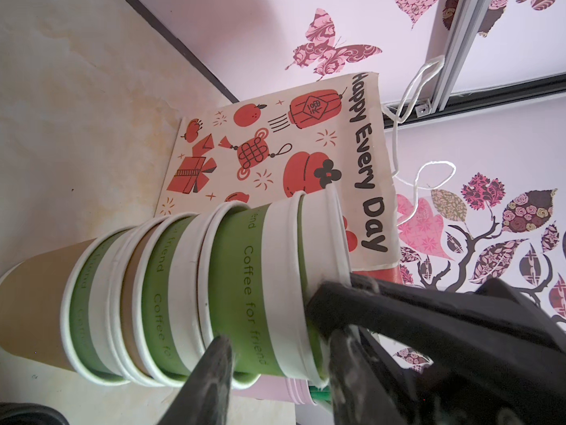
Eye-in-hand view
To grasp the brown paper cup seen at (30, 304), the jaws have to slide left.
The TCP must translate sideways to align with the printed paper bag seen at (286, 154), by 1 centimeter right.
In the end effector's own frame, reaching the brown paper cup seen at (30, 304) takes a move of 14 centimeters to the left, 3 centimeters down and 5 centimeters forward.
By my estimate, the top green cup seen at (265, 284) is 11 centimeters from the camera.
